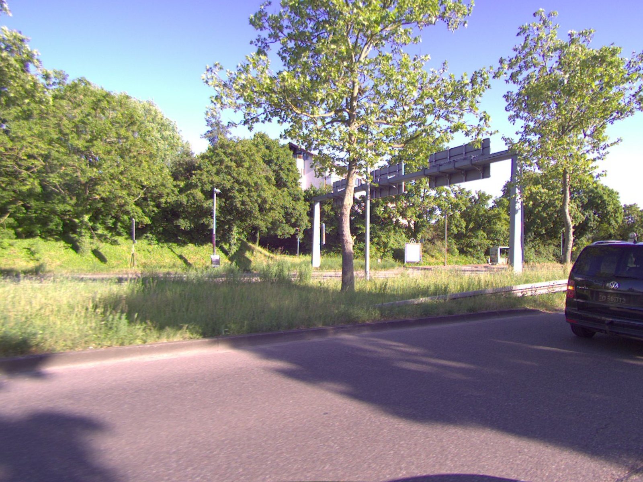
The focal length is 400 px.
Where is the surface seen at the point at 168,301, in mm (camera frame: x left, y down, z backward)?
(3058, 1165, -7897)

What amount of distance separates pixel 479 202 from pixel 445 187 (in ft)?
31.6

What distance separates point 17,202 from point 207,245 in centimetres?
1361

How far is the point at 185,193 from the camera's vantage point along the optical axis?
99.9 ft

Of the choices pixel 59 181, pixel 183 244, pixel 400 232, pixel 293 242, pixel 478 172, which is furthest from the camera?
pixel 293 242

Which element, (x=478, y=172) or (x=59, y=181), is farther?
(x=59, y=181)

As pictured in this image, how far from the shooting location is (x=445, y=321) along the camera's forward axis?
7.60 metres

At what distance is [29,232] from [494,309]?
3314 centimetres

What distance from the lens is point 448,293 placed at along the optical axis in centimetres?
898

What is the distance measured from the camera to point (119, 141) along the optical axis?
29.4 meters

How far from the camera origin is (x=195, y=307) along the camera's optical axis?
25.7 feet

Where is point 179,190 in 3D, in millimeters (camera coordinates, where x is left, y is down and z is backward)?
(12246, -4177, -34172)

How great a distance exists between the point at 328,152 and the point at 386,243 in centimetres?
3347

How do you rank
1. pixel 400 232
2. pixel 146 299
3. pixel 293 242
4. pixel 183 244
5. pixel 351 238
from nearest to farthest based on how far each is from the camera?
1. pixel 146 299
2. pixel 351 238
3. pixel 183 244
4. pixel 400 232
5. pixel 293 242

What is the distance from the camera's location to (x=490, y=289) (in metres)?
9.45

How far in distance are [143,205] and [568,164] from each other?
1196 inches

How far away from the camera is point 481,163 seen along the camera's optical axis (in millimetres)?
21031

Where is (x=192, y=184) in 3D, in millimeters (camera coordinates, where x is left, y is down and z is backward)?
(10235, -4301, -31440)

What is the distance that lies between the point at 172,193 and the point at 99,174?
16.9ft

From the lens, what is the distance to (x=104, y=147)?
1142 inches

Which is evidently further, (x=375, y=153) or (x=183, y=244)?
(x=183, y=244)

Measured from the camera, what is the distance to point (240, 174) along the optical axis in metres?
32.5

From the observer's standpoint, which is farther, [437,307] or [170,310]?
[437,307]
